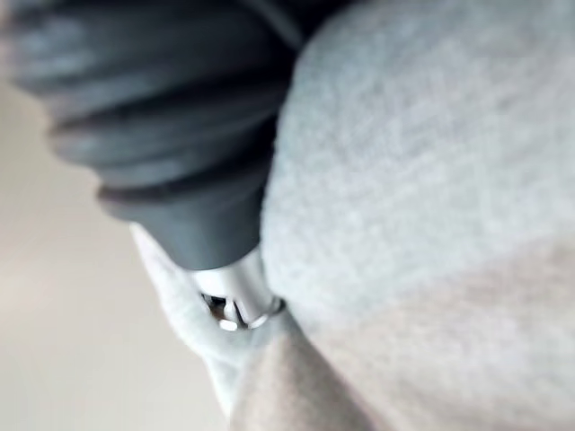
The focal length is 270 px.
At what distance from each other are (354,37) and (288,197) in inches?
1.19

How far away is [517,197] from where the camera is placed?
3.9 cm

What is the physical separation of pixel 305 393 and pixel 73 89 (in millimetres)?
76

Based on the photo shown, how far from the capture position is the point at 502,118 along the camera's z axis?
0.126 ft

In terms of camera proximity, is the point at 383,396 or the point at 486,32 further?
the point at 383,396

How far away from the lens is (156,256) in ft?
0.24

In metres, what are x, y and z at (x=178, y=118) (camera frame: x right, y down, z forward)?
(-0.017, -0.018, 0.045)

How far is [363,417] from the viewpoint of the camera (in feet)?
0.21

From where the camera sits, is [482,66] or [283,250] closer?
[482,66]

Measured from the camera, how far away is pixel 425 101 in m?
0.04

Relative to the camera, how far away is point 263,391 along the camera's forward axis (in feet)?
0.22

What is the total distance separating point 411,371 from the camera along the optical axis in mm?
53

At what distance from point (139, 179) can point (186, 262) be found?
0.075 ft

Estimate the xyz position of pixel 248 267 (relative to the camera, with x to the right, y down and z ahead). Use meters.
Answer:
(-0.008, 0.010, 0.067)

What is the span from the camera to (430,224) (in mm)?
46

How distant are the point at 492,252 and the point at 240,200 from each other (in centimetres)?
4.5

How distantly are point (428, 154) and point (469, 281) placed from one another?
0.02m

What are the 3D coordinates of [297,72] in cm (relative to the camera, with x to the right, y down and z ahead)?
(0.3, -2.9, 5.2)

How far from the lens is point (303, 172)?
54mm

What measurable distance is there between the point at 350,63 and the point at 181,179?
0.04 meters

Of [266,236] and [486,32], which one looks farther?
[266,236]
